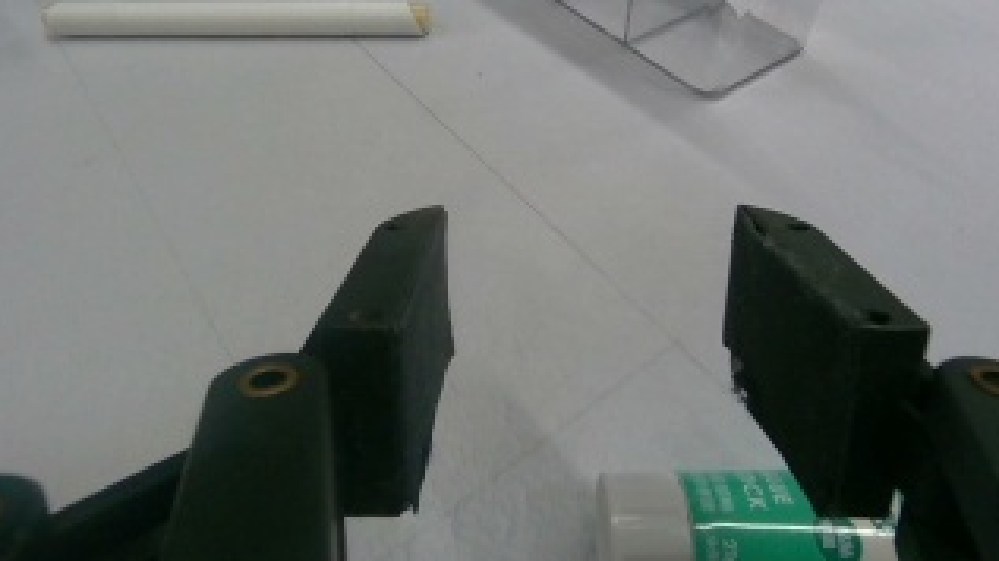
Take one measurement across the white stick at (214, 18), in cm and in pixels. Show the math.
Physical size ≈ 14.6 cm
Edges: (42, 18), (427, 18)
Size in the image = 427 − 42 = 385 px
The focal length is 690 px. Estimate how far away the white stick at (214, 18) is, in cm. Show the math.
Distance from the camera = focal length × physical size / size in the image = 690 × 14.6 / 385 = 26.2 cm
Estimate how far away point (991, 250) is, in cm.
19.8
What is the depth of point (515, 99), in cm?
24.3
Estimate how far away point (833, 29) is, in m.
0.275
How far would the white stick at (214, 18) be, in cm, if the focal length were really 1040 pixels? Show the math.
Distance from the camera = focal length × physical size / size in the image = 1040 × 14.6 / 385 = 39.4 cm
